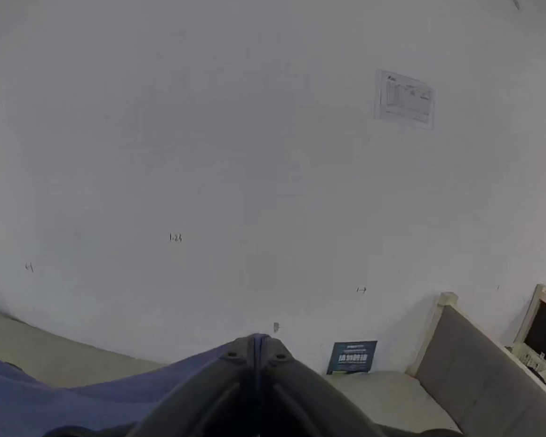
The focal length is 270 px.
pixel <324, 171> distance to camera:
75.6 centimetres
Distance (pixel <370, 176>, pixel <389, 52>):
41.6 centimetres
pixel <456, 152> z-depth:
76.9 centimetres
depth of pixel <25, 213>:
70.7 centimetres
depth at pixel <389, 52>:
69.6 centimetres
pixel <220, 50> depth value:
67.1 centimetres
